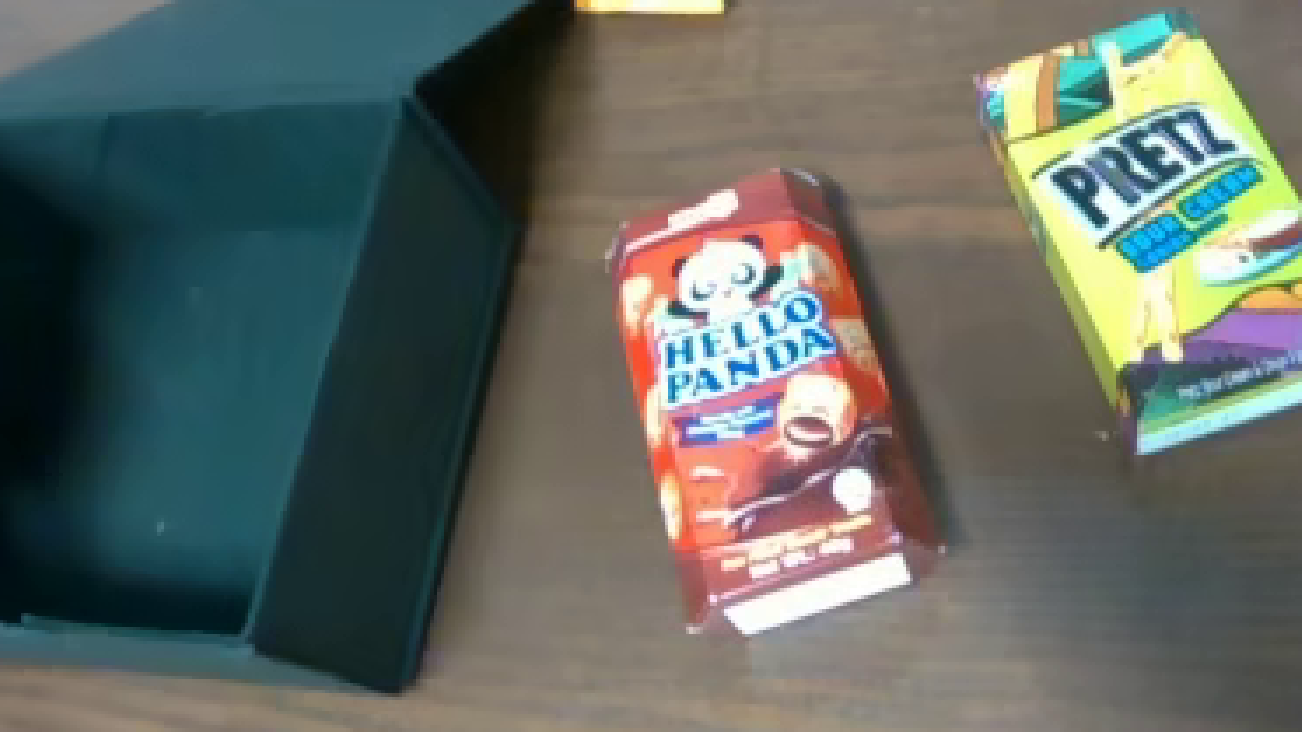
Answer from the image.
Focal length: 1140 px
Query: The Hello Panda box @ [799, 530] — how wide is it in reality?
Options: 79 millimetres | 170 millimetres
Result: 79 millimetres
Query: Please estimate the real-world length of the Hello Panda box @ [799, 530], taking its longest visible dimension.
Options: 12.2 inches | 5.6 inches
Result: 5.6 inches
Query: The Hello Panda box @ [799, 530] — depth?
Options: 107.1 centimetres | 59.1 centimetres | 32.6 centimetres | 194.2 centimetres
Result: 32.6 centimetres
